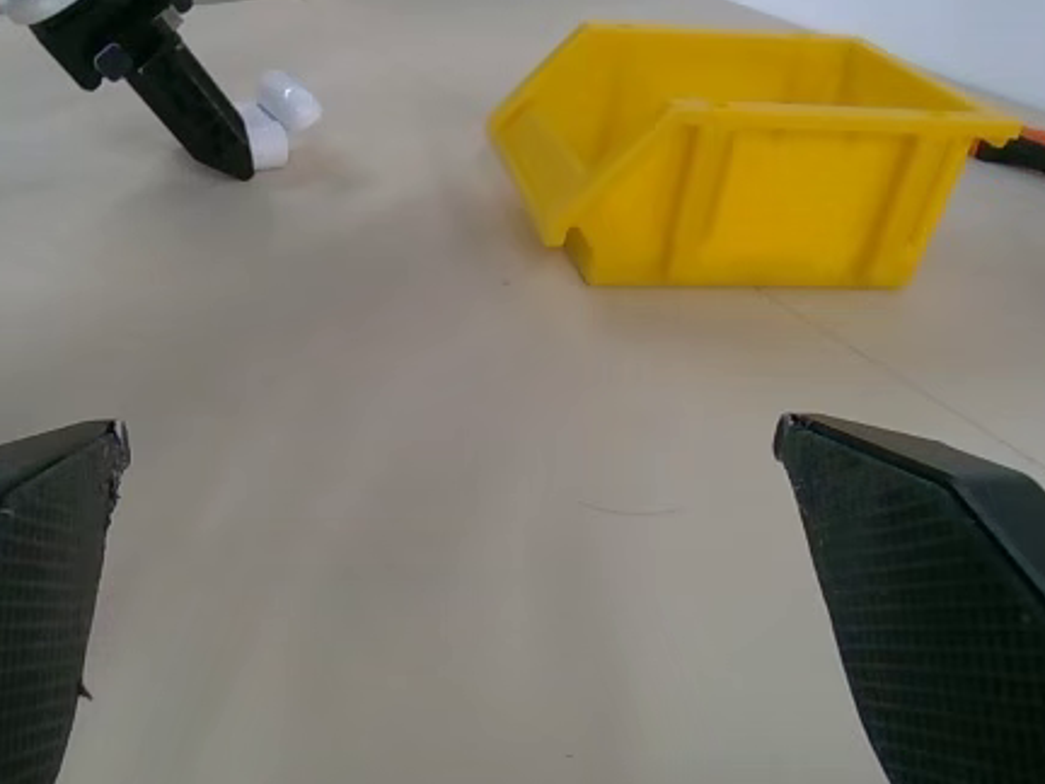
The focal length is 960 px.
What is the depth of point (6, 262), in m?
0.37
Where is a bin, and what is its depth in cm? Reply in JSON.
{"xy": [678, 158], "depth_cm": 35.6}
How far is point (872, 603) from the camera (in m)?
0.08
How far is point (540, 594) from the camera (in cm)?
24.3
